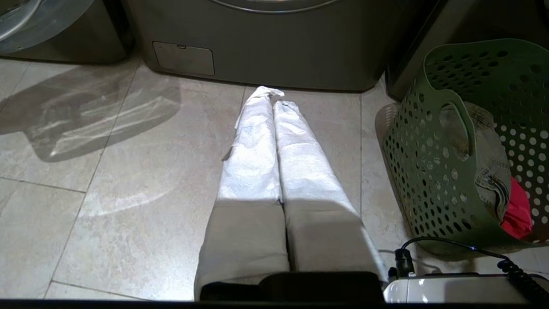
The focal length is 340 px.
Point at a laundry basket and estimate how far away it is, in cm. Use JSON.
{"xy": [502, 74], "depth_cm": 72.2}
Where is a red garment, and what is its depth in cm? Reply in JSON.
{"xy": [515, 223], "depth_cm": 69.3}
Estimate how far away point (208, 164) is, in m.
0.859
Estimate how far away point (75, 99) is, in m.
0.949
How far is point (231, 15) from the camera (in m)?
0.747
